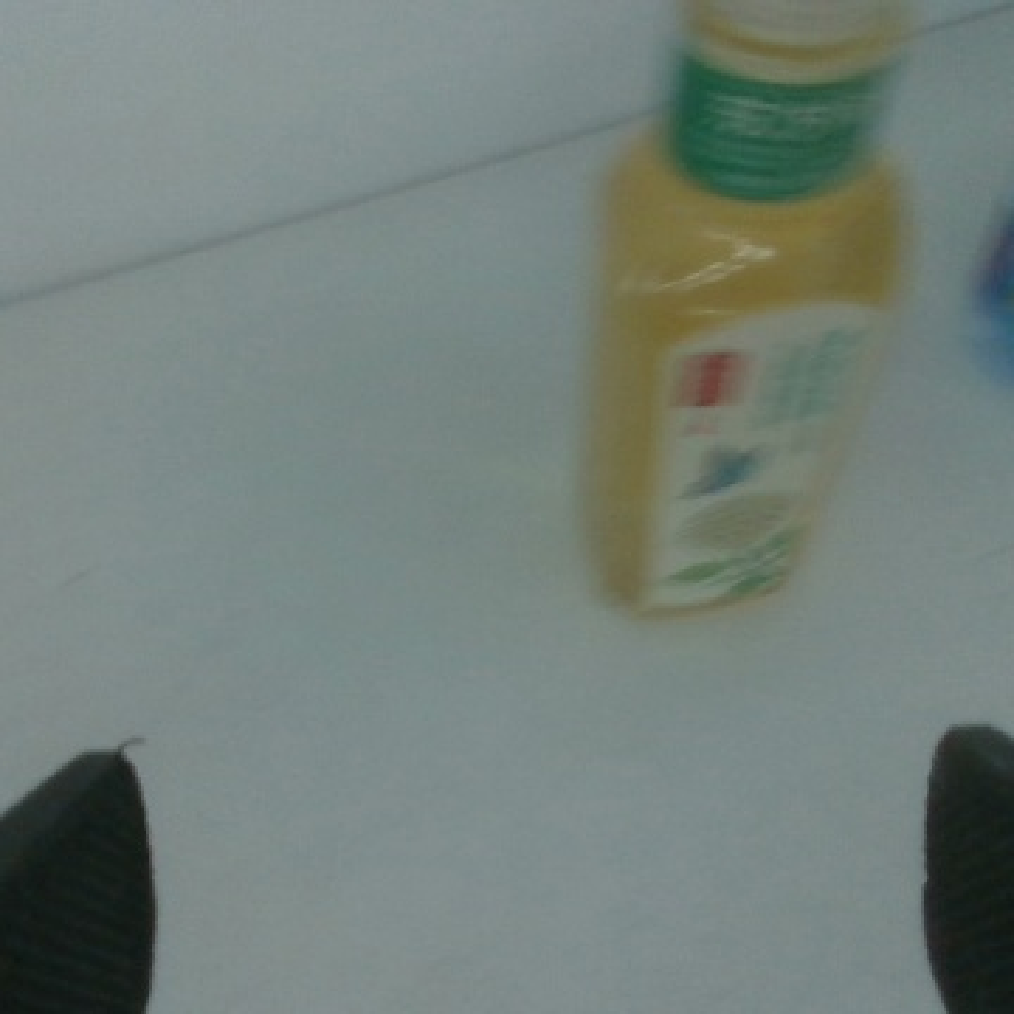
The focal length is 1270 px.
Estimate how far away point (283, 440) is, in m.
0.399
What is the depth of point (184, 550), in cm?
37.9
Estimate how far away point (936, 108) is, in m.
0.464
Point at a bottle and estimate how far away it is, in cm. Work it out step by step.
Location: (756, 192)
Edge pixels: (600, 295), (890, 314)
Apparent size = √((890 - 600)² + (314 - 295)²) = 291 px
True size ≈ 5.8 cm
Distance from the camera = focal length × true size / apparent size = 1270 × 5.8 / 291 = 25.3 cm
